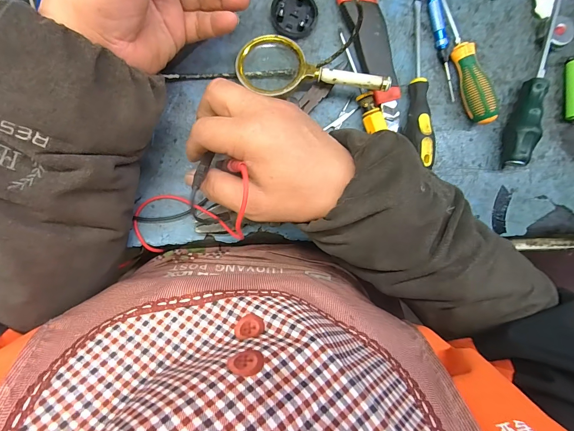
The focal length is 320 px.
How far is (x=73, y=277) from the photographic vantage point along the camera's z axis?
24.6 cm

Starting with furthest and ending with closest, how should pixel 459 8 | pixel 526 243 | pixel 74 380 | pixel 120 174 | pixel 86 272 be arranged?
pixel 526 243, pixel 459 8, pixel 86 272, pixel 120 174, pixel 74 380

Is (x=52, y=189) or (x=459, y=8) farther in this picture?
(x=459, y=8)

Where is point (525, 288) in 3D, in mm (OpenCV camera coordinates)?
(192, 58, 268)

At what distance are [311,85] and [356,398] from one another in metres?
0.275

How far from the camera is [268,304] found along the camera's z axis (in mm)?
189

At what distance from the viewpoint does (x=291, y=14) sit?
32.6 centimetres

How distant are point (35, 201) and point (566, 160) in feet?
1.745

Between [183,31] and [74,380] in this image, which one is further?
[183,31]

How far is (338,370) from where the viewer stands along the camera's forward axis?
15.7cm

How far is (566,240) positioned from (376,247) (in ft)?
1.101

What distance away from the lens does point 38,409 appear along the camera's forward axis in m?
0.148

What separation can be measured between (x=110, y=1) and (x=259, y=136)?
0.388 feet

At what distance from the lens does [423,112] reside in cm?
33.1

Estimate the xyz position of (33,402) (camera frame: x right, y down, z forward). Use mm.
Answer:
(-122, 89, 151)

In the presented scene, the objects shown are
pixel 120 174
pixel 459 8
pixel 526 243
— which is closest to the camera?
pixel 120 174

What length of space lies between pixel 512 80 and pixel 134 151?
41.4cm

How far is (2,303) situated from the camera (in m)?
0.217

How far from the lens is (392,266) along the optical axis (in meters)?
0.260

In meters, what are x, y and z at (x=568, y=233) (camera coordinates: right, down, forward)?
(0.346, 0.021, 0.408)

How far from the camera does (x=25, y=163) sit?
197 millimetres

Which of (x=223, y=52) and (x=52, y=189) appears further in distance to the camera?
(x=223, y=52)

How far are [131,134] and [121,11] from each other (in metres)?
0.076
